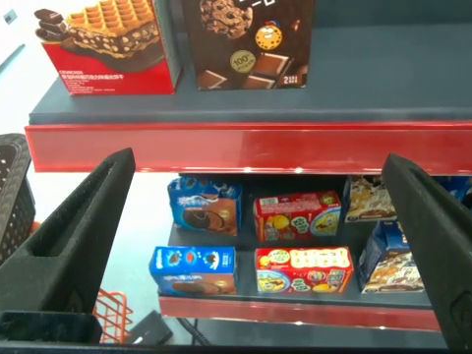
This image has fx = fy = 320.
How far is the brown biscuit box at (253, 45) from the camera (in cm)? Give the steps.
Physical size ≈ 8.8 cm
Opposite edges: (191, 45), (310, 45)
Size in pixels = 310 - 191 = 119 px
Depth = focal length · physical size / size in pixels = 320 · 8.8 / 119 = 23.7 cm
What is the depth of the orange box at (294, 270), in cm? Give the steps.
Physical size ≈ 15.0 cm
Opposite edges: (257, 271), (353, 269)
Size in pixels = √((353 - 257)² + (271 - 269)²) = 96 px
Depth = focal length · physical size / size in pixels = 320 · 15.0 / 96 = 50.0 cm
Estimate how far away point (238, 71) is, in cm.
25.4
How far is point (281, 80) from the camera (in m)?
0.26
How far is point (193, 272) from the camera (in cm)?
51.5
